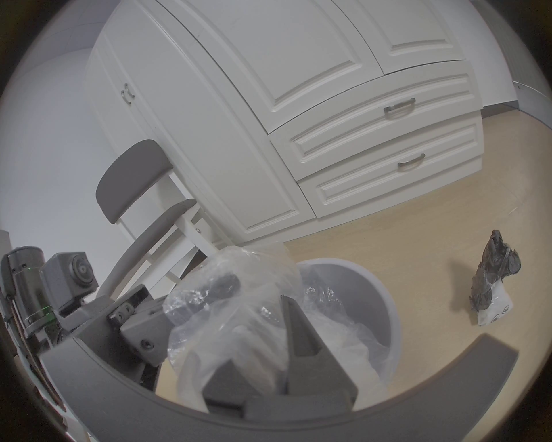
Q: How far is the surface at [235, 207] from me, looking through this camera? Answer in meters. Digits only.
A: 0.650
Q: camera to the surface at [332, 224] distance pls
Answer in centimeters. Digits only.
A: 61.1
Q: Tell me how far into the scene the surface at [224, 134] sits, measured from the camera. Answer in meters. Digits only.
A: 0.456
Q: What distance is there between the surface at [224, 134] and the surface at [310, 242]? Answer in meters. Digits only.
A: 0.542
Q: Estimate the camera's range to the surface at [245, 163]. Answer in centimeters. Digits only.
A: 51.2
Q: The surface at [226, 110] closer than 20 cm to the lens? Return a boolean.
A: false
